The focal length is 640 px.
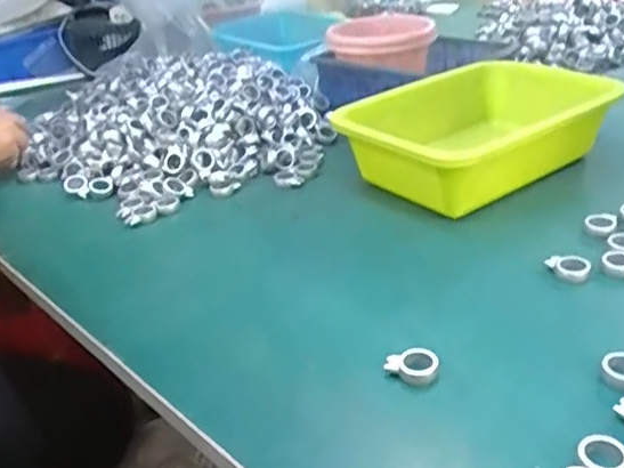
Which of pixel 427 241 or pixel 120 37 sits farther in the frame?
pixel 120 37

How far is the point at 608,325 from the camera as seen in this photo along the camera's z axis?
1.450ft

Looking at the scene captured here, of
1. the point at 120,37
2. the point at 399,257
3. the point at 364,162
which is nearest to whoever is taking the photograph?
the point at 399,257

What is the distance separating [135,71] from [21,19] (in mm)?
400

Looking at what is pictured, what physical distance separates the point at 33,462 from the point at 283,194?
1.550 feet

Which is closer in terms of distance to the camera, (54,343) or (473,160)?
(473,160)

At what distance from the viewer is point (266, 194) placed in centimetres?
69.3

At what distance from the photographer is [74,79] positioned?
1150 mm

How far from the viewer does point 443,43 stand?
913 millimetres

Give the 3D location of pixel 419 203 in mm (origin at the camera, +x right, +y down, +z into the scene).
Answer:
(101, -28, 603)

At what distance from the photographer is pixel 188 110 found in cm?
77.3

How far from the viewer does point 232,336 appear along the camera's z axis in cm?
44.7

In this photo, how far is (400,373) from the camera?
416 millimetres

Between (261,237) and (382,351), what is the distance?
180 millimetres

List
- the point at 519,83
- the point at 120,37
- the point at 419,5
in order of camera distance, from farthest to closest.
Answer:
the point at 419,5
the point at 120,37
the point at 519,83

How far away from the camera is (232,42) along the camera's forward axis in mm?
998

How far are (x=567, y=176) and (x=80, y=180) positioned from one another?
52.5 cm

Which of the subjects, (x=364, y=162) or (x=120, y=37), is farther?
(x=120, y=37)

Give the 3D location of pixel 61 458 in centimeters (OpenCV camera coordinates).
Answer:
(-32.1, 28.6, 82.5)

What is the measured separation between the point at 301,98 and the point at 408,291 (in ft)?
1.413

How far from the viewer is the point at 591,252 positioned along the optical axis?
521mm

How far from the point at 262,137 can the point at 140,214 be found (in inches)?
7.51

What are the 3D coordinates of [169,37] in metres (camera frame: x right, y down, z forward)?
(-0.232, -0.321, 1.050)
